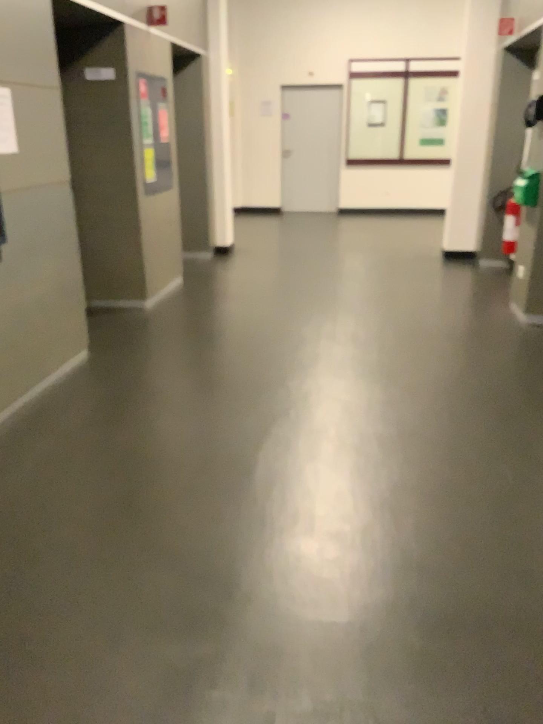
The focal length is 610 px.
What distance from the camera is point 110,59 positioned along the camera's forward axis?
4422 millimetres

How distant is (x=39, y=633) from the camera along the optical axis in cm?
178

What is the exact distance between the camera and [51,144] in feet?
10.6

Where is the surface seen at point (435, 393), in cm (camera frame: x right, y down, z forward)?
(92, 22, 338)

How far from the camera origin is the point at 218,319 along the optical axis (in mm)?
4688

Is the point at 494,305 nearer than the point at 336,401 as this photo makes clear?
No

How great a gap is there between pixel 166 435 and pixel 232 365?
0.96m

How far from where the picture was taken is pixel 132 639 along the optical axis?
1755 mm

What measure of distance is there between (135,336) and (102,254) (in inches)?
36.4

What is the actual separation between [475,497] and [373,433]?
64 centimetres

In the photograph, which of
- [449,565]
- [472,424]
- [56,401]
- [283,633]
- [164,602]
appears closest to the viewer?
[283,633]

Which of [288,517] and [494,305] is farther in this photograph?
[494,305]

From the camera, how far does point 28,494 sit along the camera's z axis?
2.45 metres

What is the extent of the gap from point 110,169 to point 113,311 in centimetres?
109

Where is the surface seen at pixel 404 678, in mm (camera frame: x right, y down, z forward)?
(359, 869, 1628)

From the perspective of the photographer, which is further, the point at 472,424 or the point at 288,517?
the point at 472,424

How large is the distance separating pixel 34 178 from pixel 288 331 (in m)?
2.01

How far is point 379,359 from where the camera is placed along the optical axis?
3861 mm

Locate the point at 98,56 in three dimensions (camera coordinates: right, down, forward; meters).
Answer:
(-1.23, -2.13, 4.35)

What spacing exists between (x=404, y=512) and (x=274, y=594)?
0.67 metres

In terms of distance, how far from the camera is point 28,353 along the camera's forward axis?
3213 millimetres

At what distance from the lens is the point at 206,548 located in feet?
7.02

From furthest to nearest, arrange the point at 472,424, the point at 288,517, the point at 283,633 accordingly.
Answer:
1. the point at 472,424
2. the point at 288,517
3. the point at 283,633
